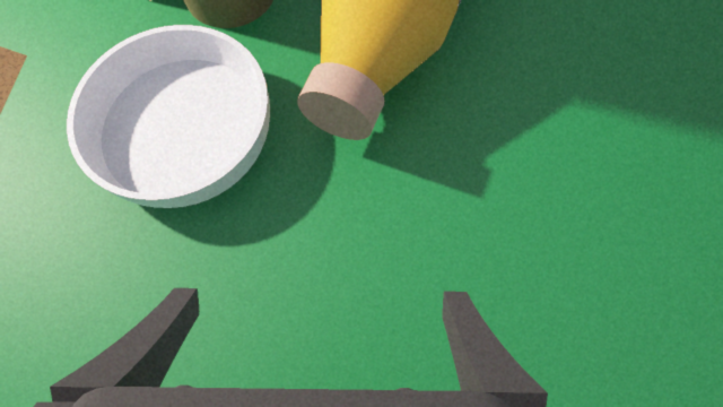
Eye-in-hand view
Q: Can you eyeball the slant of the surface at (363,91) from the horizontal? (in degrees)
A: 38 degrees
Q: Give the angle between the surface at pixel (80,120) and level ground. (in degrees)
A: 86 degrees
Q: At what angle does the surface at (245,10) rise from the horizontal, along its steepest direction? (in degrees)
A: 88 degrees
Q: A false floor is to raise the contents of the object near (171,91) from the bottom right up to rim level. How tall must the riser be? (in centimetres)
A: 1.6 centimetres
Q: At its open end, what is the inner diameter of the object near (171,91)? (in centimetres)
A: 7.4 centimetres
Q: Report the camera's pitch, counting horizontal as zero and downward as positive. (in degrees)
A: 68 degrees
